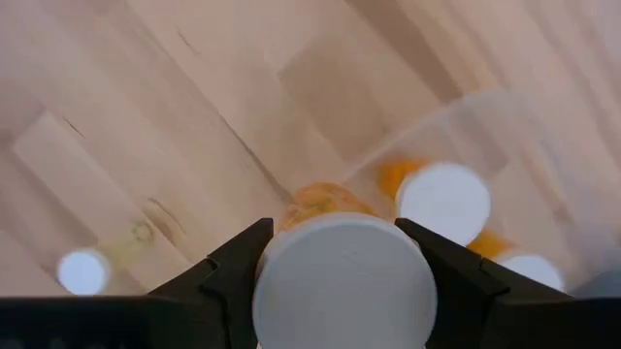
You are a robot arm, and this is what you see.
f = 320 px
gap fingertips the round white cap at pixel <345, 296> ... 1.5 inches
